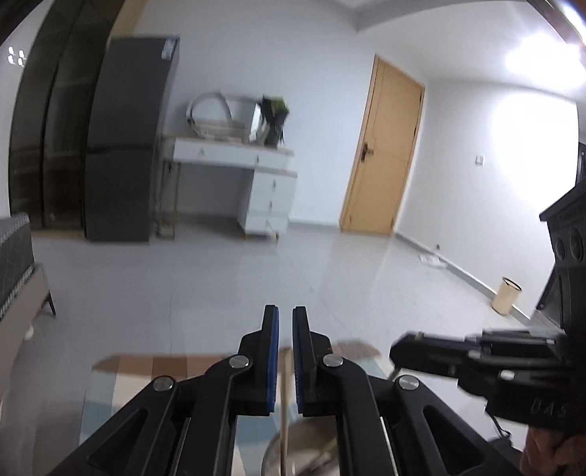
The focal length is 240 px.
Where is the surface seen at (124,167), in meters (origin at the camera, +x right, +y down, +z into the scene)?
(-1.037, -0.464, 1.214)

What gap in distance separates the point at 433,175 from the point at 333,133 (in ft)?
4.544

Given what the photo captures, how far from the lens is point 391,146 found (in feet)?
8.608

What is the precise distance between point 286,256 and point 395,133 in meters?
2.038

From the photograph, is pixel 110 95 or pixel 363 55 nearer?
pixel 110 95

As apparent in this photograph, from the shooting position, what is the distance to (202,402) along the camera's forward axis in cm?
6.4

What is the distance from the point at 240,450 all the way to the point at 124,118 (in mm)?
1641

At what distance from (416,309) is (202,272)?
54.43 inches

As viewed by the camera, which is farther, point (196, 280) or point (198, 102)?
point (198, 102)

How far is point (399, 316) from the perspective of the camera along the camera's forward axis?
1.321 metres

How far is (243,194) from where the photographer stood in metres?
1.953

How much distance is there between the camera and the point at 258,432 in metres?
0.282

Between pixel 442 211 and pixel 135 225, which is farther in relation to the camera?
pixel 442 211

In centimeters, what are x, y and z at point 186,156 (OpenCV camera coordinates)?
(-67.8, -53.5, 141.2)

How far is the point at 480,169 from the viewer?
200.2 cm

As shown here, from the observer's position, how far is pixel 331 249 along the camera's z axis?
2.144 meters

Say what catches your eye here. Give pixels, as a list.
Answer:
- wooden stick (284, 400)
- round metal cup (304, 464)
- small bin (506, 295)

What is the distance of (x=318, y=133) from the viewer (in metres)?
2.222
